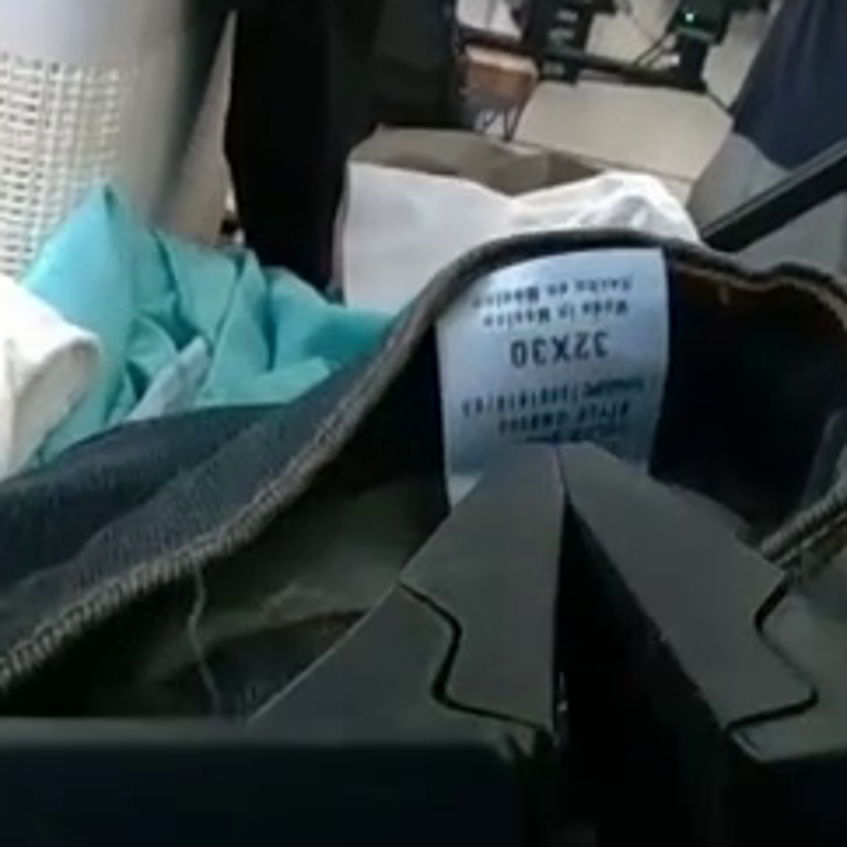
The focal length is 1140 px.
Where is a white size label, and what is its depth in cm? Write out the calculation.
Pixel: (561, 369)
Endpoints: (438, 367), (665, 353)
Apparent size = √((665 - 438)² + (367 - 353)²) = 227 px
Physical size ≈ 3.2 cm
Distance from the camera = focal length × physical size / apparent size = 1140 × 3.2 / 227 = 16.1 cm
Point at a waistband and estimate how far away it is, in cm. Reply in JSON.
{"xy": [831, 383], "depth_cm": 16.0}
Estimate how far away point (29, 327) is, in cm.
24.6
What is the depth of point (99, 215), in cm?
30.4
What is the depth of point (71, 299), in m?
0.279
